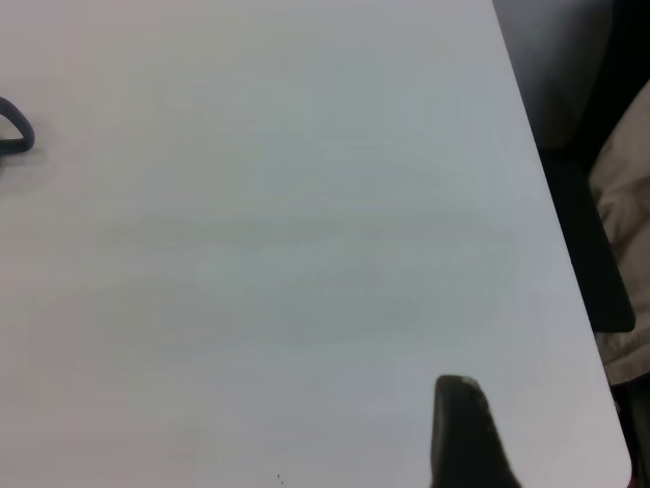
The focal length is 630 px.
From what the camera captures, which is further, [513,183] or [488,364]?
[513,183]

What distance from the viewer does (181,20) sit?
26.33 inches

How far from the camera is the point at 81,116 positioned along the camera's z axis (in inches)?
23.55

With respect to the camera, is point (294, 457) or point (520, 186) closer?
point (294, 457)

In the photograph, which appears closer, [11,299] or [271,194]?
[11,299]

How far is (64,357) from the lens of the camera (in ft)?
1.579

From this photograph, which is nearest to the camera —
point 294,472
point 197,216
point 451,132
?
point 294,472

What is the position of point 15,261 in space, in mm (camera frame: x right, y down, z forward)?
(-253, 14, 520)

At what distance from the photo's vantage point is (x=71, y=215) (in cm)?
54.4

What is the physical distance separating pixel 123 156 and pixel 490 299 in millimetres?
348

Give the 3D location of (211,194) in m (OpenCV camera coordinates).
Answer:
(-0.101, -0.044, 0.561)

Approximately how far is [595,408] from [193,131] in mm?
416

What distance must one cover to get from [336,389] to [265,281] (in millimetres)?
107

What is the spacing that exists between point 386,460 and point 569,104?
73.7cm

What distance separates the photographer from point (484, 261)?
1.764 feet

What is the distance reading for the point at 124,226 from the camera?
54.1 cm

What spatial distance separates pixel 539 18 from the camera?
2.906ft

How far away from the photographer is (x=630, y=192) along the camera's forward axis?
0.770m

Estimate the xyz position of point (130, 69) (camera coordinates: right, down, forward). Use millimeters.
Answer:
(-193, -174, 631)

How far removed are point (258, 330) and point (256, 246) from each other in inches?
3.02

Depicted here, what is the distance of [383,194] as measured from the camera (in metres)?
0.568

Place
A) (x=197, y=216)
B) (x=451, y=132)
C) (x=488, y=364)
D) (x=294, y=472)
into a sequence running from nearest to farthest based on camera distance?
(x=294, y=472)
(x=488, y=364)
(x=197, y=216)
(x=451, y=132)

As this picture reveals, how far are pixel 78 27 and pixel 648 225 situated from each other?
0.677 m
